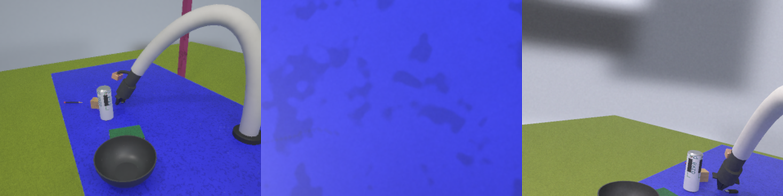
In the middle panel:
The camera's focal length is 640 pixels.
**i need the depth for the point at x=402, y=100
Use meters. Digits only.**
0.121

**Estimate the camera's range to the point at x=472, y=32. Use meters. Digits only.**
0.123

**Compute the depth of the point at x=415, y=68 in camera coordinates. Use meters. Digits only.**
0.122

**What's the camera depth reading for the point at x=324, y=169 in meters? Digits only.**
0.119

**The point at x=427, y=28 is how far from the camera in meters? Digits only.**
0.124

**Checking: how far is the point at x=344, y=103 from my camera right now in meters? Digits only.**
0.121

